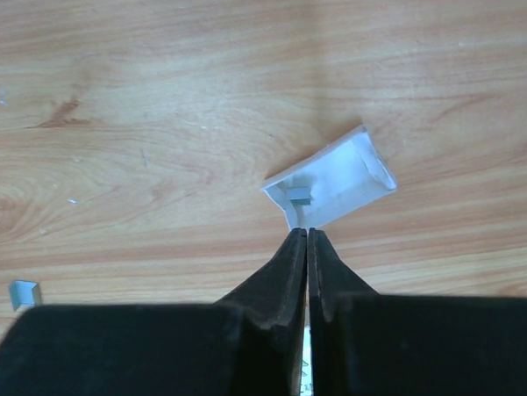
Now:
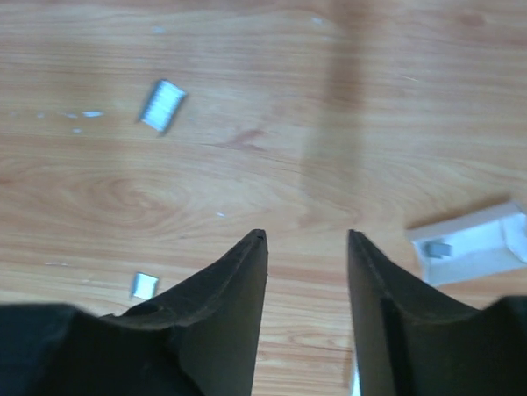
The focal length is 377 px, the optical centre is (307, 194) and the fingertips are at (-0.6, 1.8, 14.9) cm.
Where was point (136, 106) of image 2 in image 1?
out of view
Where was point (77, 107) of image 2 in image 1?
out of view
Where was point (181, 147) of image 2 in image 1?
[5, 136]
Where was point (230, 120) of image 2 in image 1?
[42, 96]
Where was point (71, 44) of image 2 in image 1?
out of view
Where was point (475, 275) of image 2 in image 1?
[343, 214]
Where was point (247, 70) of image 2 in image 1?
[38, 37]
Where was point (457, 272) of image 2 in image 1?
[328, 215]
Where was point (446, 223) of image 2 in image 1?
[298, 164]
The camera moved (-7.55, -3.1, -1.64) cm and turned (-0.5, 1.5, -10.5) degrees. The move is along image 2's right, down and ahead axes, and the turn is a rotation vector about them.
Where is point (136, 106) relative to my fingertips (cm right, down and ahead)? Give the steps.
Same point in image 1: out of view, so can't triangulate
Depth by eye ≈ 17.8 cm
Right of the camera = (x − centre x) × depth ÷ focal length = (136 − 307) × 17.8 ÷ 377 = -8.1 cm
Down from the camera = (y − centre y) × depth ÷ focal length = (106 − 194) × 17.8 ÷ 377 = -4.2 cm
Offset = (right, down, depth) − fingertips = (-8.1, -4.2, 17.8) − (-0.6, 1.8, 14.9) = (-7.5, -6.0, 2.9) cm
Is that point where the fingertips would close? no
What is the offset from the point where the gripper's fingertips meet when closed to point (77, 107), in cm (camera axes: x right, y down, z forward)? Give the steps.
Same point in image 1: out of view, so can't triangulate
Depth by eye ≈ 18.0 cm
Right of the camera = (x − centre x) × depth ÷ focal length = (77 − 307) × 18.0 ÷ 377 = -11.0 cm
Down from the camera = (y − centre y) × depth ÷ focal length = (107 − 194) × 18.0 ÷ 377 = -4.2 cm
Offset = (right, down, depth) − fingertips = (-11.0, -4.2, 18.0) − (-0.6, 1.8, 14.9) = (-10.4, -6.0, 3.1) cm
Is that point where the fingertips would close? no
